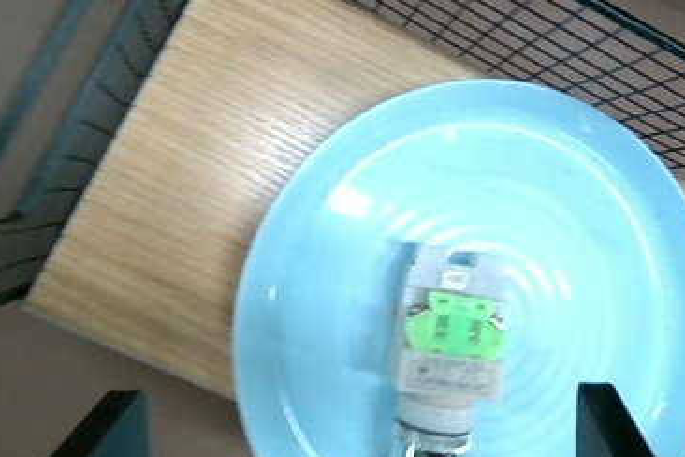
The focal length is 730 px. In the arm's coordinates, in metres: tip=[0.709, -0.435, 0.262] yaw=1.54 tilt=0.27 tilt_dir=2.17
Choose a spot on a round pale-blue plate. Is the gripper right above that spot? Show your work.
Round pale-blue plate: pixel (330, 251)
Where the gripper would land: (323, 316)
Offset right in the picture ≈ 0.002 m
Offset up in the picture ≈ 0.023 m
Picture right, in the arm's axes = (cos(yaw), sin(yaw)) = (cos(1.54), sin(1.54)) = (0.031, 1.000)
Picture up, in the arm's axes = (-sin(yaw), cos(yaw)) = (-1.000, 0.031)
Move = offset right × picture right + offset up × picture up = 0.002 × (0.031, 1.000) + 0.023 × (-1.000, 0.031) = (-0.023, 0.003) m
New position = tip + move = (0.709, -0.435) + (-0.023, 0.003) = (0.686, -0.432) m
Distance to move = √((-0.023)² + 0.003²) = 0.023 m
Lined up (within 0.02 m)? 0.023 ≥ 0.02, so no
